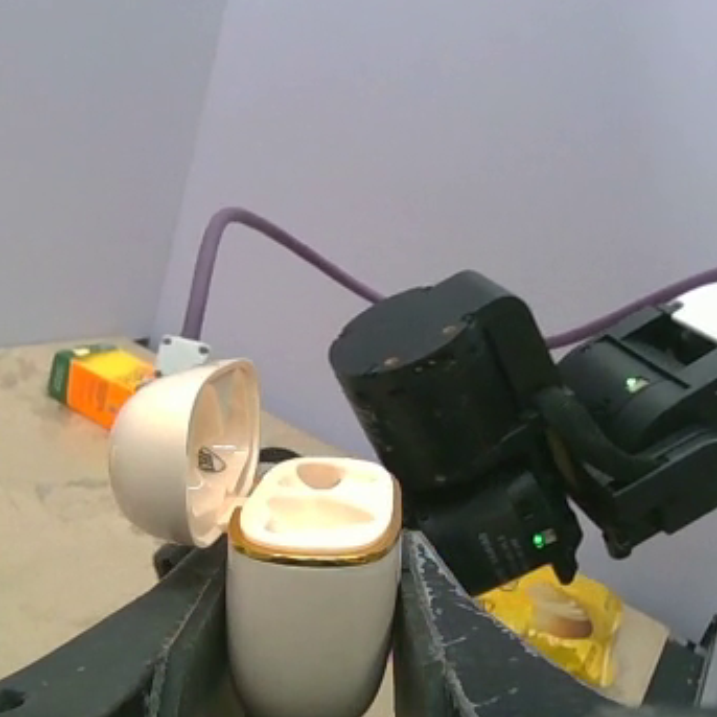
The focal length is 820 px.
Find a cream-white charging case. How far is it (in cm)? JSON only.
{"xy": [314, 527], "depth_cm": 10.5}
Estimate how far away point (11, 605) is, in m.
0.497
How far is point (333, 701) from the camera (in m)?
0.104
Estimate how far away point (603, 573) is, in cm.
82.1
